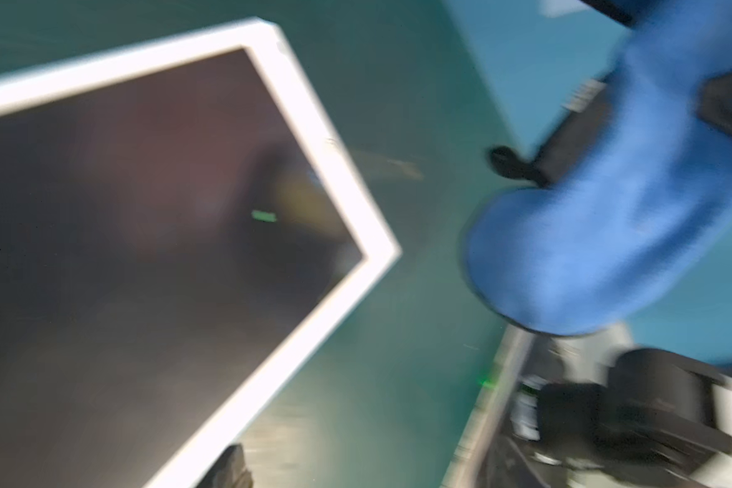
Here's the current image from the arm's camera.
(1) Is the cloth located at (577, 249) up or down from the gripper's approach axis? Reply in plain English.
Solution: To aim directly at the cloth located at (577, 249), the end effector must shift, in its own frame, down.
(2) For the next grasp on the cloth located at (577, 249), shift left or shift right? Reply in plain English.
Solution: Horizontally, the cloth located at (577, 249) is offset from the gripper to the right.
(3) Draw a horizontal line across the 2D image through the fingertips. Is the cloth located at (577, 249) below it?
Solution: No.
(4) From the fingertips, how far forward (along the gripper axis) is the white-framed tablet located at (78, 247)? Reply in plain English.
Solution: The white-framed tablet lies ahead of the gripper tips, along the gripper axis, by 10.1 cm.
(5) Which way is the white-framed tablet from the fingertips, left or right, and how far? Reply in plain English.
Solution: The lateral offset of the white-framed tablet from the gripper fingertips is 13.3 cm to the left.
